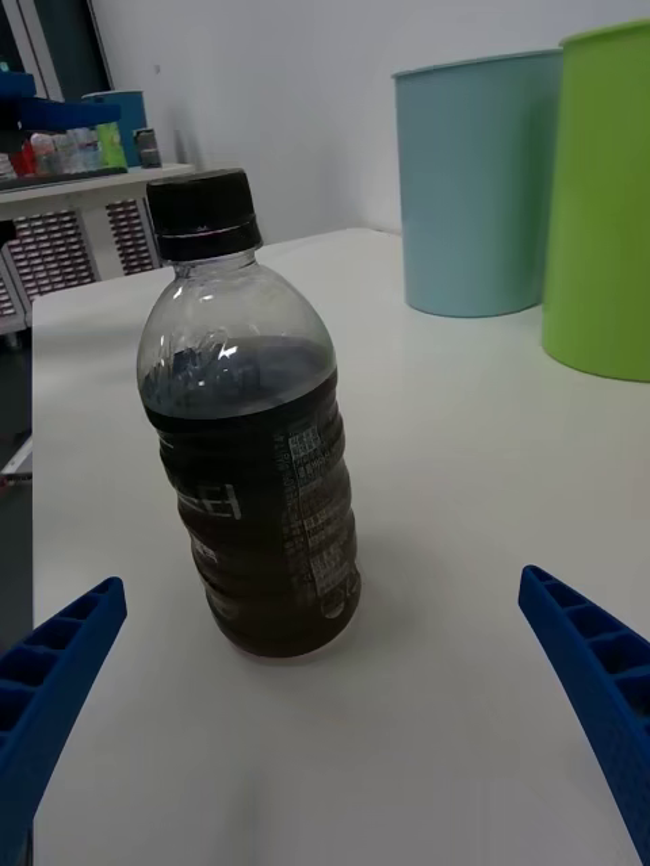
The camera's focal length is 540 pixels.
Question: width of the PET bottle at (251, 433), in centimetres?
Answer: 6.3 centimetres.

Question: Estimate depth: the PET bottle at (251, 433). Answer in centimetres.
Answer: 16.4 centimetres.

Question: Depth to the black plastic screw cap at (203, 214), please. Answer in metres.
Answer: 0.152 metres.

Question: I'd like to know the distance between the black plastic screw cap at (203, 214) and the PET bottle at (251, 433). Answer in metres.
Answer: 0.065 metres.

